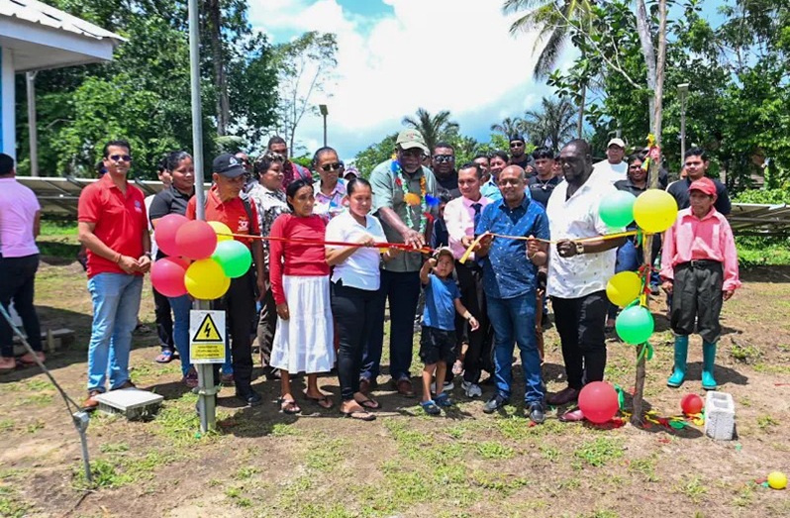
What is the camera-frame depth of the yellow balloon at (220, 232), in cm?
431.6
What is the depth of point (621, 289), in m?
4.238
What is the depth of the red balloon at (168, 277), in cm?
409.4
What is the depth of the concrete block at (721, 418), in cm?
413.7
